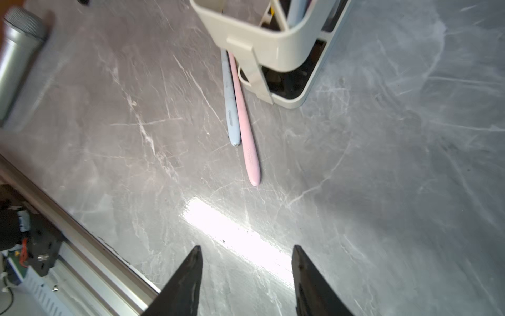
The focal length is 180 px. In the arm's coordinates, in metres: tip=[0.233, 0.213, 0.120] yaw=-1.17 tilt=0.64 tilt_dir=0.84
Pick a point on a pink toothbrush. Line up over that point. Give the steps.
Pink toothbrush: at (247, 130)
Going straight down, the gripper lands at: (276, 214)
Error right in the image ≈ -0.032 m
Error up in the image ≈ 0.088 m
Image right, in the arm's axes = (cos(yaw), sin(yaw)) = (cos(-1.17), sin(-1.17)) = (0.390, -0.921)
Image up, in the arm's axes = (-sin(yaw), cos(yaw)) = (0.921, 0.390)
Move = error right × image right + error up × image up = -0.032 × (0.390, -0.921) + 0.088 × (0.921, 0.390) = (0.069, 0.064) m
Goal = tip + move = (0.233, 0.213) + (0.069, 0.064) = (0.302, 0.277) m
Length of the move = √(0.069² + 0.064²) = 0.094 m
Lined up already (within 0.02 m)? 0.094 ≥ 0.02, so no
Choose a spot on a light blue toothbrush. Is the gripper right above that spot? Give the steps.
Light blue toothbrush: at (229, 103)
Going straight down, the gripper lands at: (276, 214)
Error right in the image ≈ -0.056 m
Error up in the image ≈ 0.120 m
Image right, in the arm's axes = (cos(yaw), sin(yaw)) = (cos(-1.17), sin(-1.17)) = (0.390, -0.921)
Image up, in the arm's axes = (-sin(yaw), cos(yaw)) = (0.921, 0.390)
Move = error right × image right + error up × image up = -0.056 × (0.390, -0.921) + 0.120 × (0.921, 0.390) = (0.089, 0.098) m
Goal = tip + move = (0.233, 0.213) + (0.089, 0.098) = (0.322, 0.311) m
Length of the move = √(0.089² + 0.098²) = 0.132 m
Lined up (within 0.02 m)? 0.132 ≥ 0.02, so no
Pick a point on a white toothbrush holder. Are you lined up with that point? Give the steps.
White toothbrush holder: at (262, 41)
Going straight down, the gripper lands at: (276, 214)
Error right in the image ≈ 0.008 m, after correcting for the viewing angle (in raw pixels, the point is left of the landing spot)
Error up in the image ≈ 0.112 m
Image right, in the arm's axes = (cos(yaw), sin(yaw)) = (cos(-1.17), sin(-1.17)) = (0.390, -0.921)
Image up, in the arm's axes = (-sin(yaw), cos(yaw)) = (0.921, 0.390)
Move = error right × image right + error up × image up = 0.008 × (0.390, -0.921) + 0.112 × (0.921, 0.390) = (0.106, 0.036) m
Goal = tip + move = (0.233, 0.213) + (0.106, 0.036) = (0.339, 0.249) m
Length of the move = √(0.106² + 0.036²) = 0.112 m
Lined up (within 0.02 m)? 0.112 ≥ 0.02, so no
